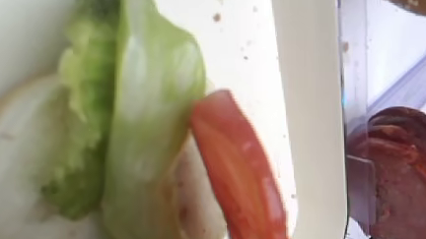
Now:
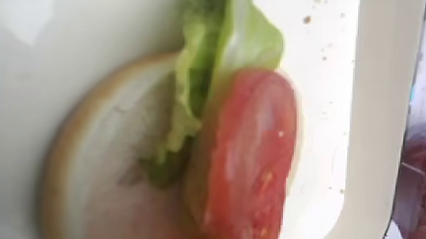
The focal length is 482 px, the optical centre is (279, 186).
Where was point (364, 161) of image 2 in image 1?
[309, 160]
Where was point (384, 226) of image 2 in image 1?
[343, 224]
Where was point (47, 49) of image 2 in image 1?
out of view
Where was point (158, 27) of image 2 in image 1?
[43, 40]
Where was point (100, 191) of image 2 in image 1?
[2, 233]
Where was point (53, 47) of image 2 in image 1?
out of view
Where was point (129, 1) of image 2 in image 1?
[2, 15]
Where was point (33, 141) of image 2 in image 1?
out of view
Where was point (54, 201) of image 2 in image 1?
out of view
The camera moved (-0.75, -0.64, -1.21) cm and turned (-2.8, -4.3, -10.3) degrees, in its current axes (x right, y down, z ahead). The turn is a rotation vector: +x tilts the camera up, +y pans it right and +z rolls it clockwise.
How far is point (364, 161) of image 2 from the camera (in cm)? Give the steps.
Match in image 1: (309, 160)
Lens distortion: small
Without the rotation = (309, 160) rotated by (2.8, 4.3, 10.3) degrees = (352, 145)
Parallax in y = 145 - 161 = -16 px
Pixels from centre = 145 - 186 = -41 px
Depth = (focal length * move down - pixels from centre * move ahead) / parallax = (482 * (-0.64) - (-41) * (-1.21)) / (-16) = (-308.48 - 49.61) / (-16) = -358.09 / (-16) = 22.4 cm
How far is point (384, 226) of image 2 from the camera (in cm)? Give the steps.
Match in image 1: (343, 224)
Lens distortion: small
Without the rotation = (343, 224) rotated by (2.8, 4.3, 10.3) degrees = (374, 215)
Parallax in y = 215 - 226 = -11 px
Pixels from centre = 215 - 186 = 29 px
Depth = (focal length * move down - pixels from centre * move ahead) / parallax = (482 * (-0.64) - 29 * (-1.21)) / (-11) = (-308.48 - (-35.09)) / (-11) = -273.39 / (-11) = 24.9 cm
